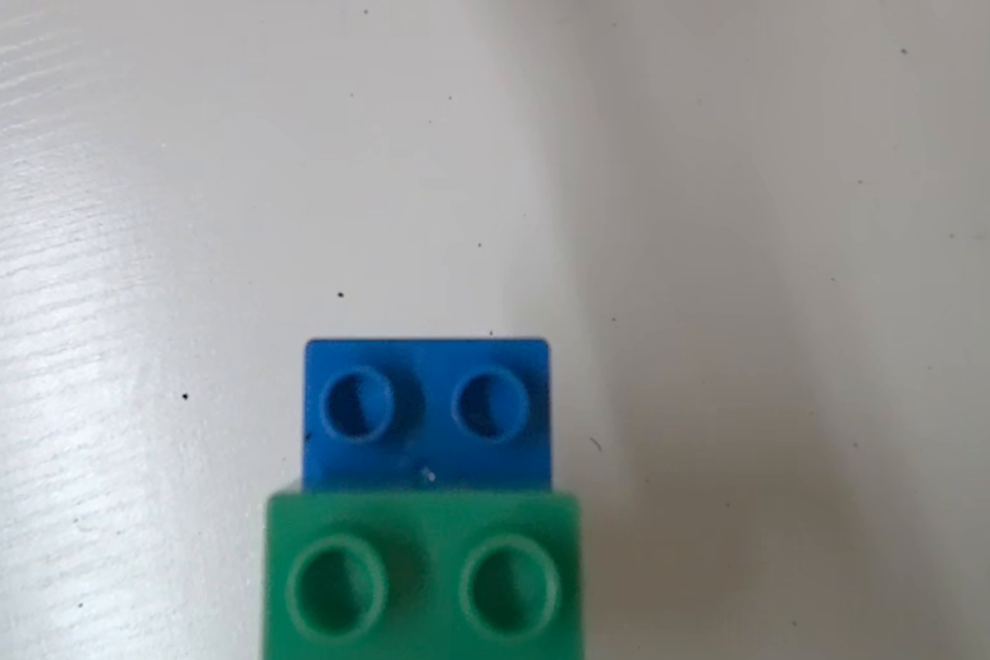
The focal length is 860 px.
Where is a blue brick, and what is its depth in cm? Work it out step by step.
Position in the image: (418, 413)
Opposite edges: (305, 415), (549, 415)
Size in the image = 549 - 305 = 244 px
Real size ≈ 2.6 cm
Distance = focal length × real size / size in the image = 860 × 2.6 / 244 = 9.2 cm
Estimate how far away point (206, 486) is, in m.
0.205
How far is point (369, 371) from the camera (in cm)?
9.2
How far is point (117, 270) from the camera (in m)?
0.212
